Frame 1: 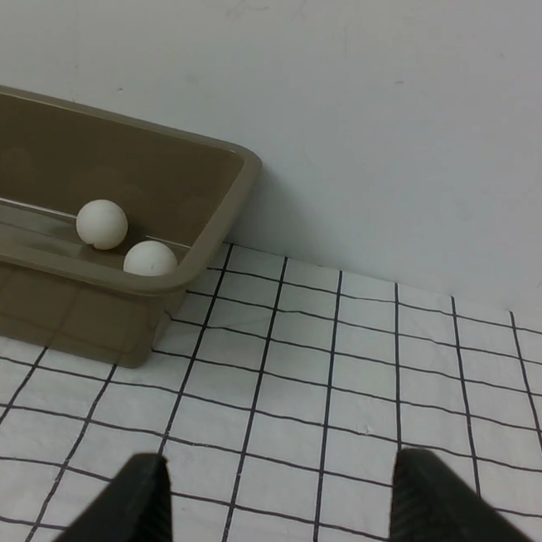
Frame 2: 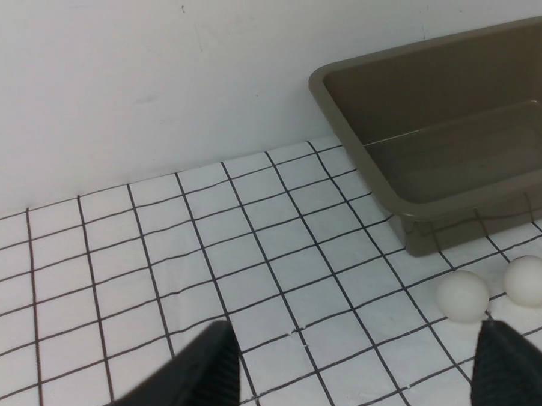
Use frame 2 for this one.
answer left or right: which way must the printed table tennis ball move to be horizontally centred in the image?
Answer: left
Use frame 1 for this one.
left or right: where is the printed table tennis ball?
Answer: left
